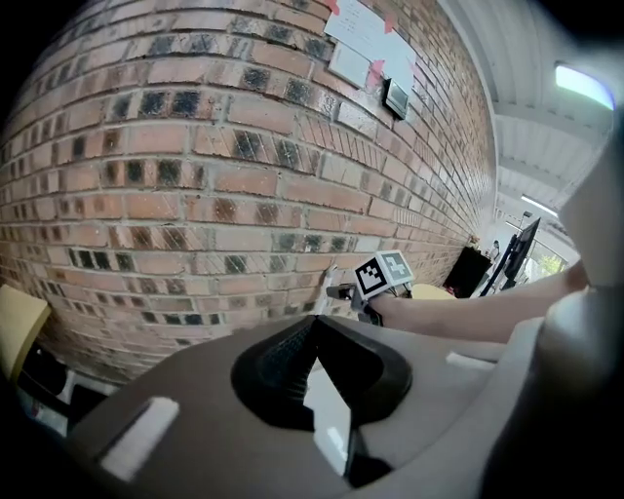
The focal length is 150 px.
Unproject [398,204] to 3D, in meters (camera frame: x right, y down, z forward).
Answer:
(0.286, -0.147, 0.443)

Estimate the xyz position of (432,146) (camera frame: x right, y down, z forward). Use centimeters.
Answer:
(44.7, -38.0, 39.5)

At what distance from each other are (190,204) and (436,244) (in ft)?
3.854

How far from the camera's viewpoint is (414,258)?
70.7 cm

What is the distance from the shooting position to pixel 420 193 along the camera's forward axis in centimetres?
47.8

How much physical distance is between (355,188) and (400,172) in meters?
0.185

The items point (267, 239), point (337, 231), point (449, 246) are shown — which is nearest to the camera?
point (267, 239)

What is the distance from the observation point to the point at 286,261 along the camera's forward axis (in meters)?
0.362

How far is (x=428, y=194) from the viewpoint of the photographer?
507mm

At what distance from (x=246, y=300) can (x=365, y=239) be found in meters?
0.391

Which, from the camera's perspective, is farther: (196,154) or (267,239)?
(267,239)

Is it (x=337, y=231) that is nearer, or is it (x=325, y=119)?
(x=325, y=119)

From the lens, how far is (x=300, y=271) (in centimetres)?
39.7

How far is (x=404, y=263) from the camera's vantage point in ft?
0.804

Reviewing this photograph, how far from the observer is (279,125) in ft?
0.703

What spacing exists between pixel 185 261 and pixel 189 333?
26.0cm

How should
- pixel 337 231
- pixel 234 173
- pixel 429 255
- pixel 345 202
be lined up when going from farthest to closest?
1. pixel 429 255
2. pixel 337 231
3. pixel 345 202
4. pixel 234 173

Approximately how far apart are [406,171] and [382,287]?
1.303 feet

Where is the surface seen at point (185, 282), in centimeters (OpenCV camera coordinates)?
(-28.7, 7.8, 26.7)

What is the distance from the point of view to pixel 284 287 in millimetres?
399

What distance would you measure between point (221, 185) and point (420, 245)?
86.0 centimetres

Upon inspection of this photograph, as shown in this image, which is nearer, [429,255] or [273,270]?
[273,270]

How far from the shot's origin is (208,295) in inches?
12.07
